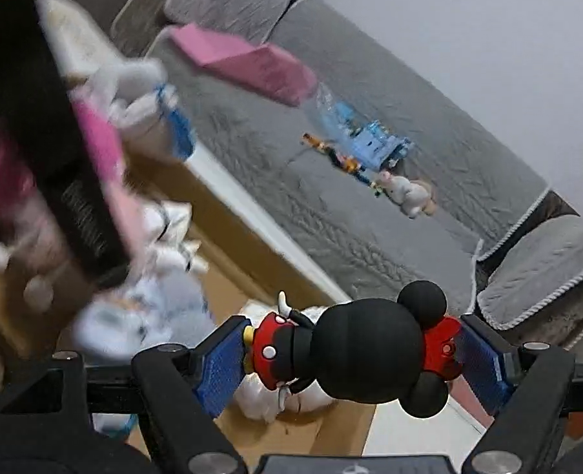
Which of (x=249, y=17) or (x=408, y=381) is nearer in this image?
(x=408, y=381)

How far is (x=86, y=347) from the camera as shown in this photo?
180 millimetres

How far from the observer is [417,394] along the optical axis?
0.13 m

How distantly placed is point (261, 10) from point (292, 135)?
63.1 cm

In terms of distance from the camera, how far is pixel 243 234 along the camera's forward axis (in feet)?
1.19

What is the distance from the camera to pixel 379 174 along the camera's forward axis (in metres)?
1.40

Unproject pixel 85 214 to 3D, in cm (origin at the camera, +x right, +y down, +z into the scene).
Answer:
(-5.8, -0.6, 12.7)

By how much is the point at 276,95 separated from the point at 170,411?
1.35m

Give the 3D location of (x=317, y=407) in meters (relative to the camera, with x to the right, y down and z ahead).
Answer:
(0.014, 0.106, 0.288)

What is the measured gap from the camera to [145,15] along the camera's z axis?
52.82 inches

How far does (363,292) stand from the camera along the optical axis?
43.20 inches

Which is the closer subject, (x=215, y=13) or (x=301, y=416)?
(x=301, y=416)

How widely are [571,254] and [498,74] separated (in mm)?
905

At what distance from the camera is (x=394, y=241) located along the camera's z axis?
1105 millimetres

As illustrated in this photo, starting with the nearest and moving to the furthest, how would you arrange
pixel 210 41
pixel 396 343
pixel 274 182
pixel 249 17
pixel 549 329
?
pixel 396 343
pixel 549 329
pixel 274 182
pixel 210 41
pixel 249 17

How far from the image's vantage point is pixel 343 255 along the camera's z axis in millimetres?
1108

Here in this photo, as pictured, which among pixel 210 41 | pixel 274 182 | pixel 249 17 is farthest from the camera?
pixel 249 17

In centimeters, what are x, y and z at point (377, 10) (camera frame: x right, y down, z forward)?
(31.5, -87.8, 170.5)

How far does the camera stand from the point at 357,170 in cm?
132.7

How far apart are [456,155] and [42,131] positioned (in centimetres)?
154.7

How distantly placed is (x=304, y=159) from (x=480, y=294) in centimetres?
53.6

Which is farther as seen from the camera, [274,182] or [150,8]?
[150,8]

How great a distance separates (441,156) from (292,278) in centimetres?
130.0
